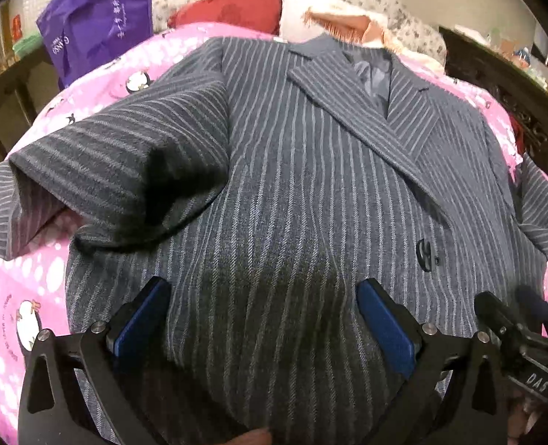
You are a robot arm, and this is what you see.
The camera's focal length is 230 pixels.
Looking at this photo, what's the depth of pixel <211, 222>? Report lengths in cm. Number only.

11.1

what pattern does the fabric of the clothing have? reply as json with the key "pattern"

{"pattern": "pinstripes"}

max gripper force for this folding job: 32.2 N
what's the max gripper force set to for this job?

32.2 N

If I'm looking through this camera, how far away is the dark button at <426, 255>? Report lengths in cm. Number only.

11.2

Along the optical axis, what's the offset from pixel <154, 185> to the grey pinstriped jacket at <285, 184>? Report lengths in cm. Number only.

3.1

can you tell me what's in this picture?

a dark pinstriped jacket is laid out on a pink cloth with penguins on it, with black gripper fingers in front and other cluttered items behind.

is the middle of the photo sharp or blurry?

pretty sharp

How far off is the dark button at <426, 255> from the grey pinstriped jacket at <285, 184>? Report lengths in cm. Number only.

9.5

